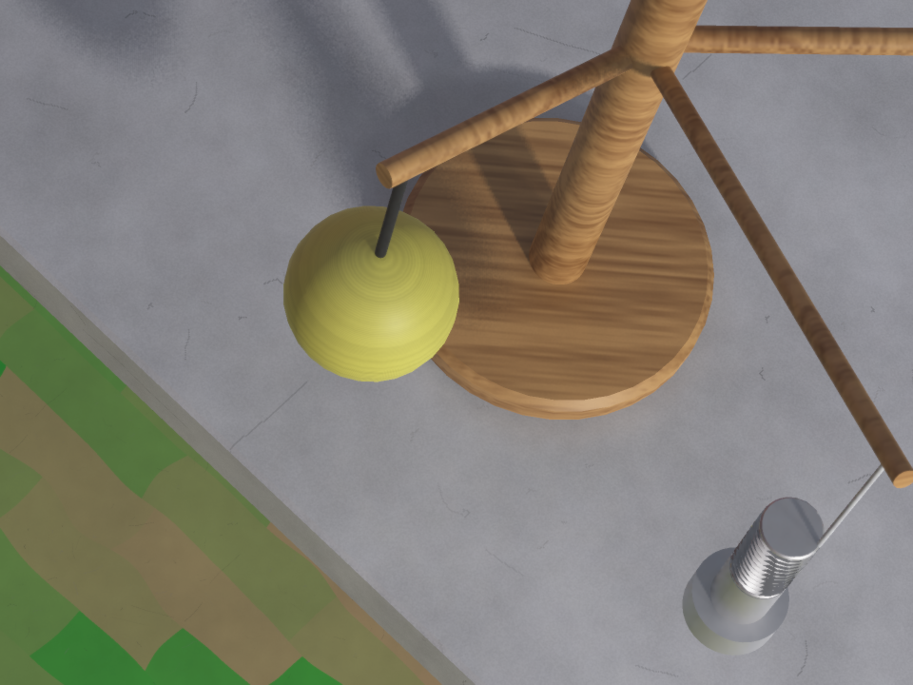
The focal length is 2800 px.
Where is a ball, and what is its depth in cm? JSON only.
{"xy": [370, 295], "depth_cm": 87.4}
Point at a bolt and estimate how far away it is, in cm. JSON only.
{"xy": [752, 579], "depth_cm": 83.4}
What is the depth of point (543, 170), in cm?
101.9
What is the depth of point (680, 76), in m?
1.059
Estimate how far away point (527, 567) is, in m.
0.973
